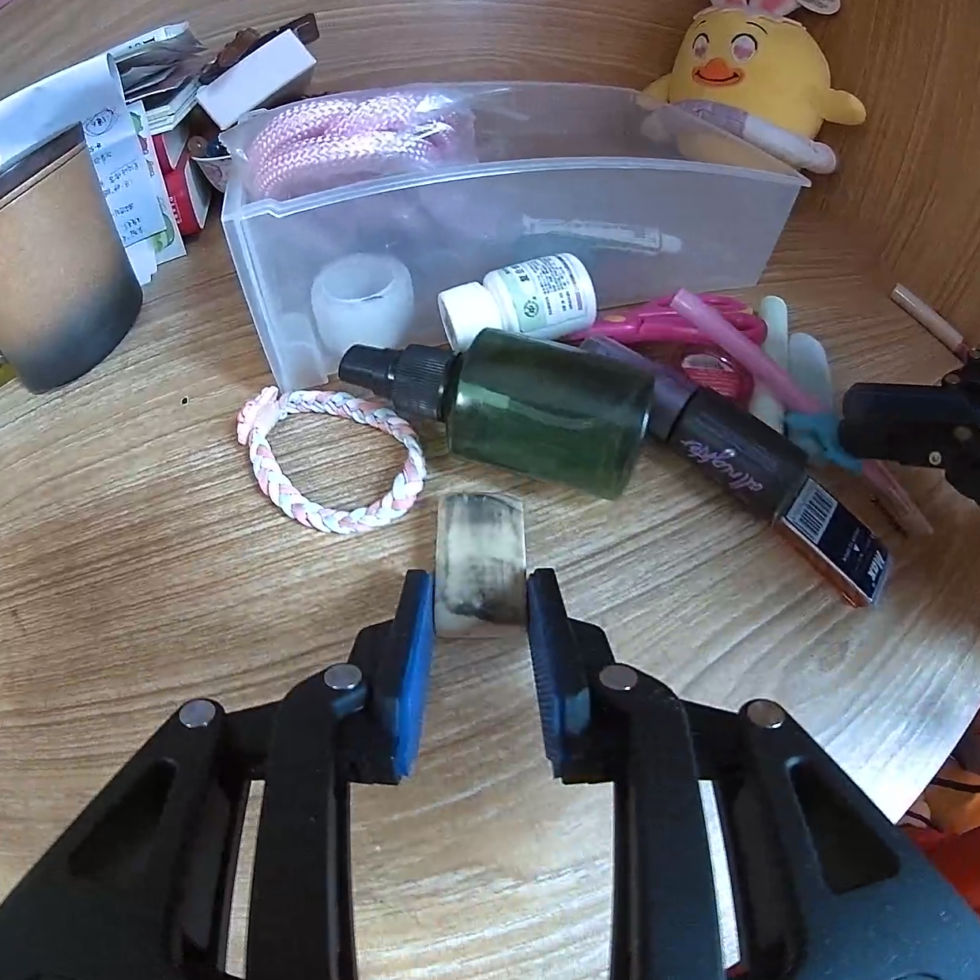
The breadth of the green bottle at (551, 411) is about 3.7 cm.
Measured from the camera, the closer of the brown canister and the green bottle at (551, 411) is the green bottle.
